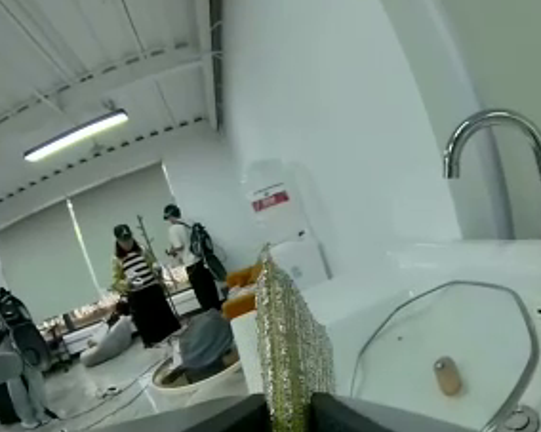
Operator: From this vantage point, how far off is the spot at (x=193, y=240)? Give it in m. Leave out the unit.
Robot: 3.851
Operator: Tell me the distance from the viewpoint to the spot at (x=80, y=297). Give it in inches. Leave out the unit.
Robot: 148.5
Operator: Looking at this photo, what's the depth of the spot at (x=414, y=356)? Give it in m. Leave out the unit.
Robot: 0.428
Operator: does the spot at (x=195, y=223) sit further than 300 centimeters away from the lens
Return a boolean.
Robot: true
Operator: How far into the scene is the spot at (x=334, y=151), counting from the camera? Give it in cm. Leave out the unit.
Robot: 106.3
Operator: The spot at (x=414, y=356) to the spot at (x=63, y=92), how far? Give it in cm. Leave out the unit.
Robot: 345.3
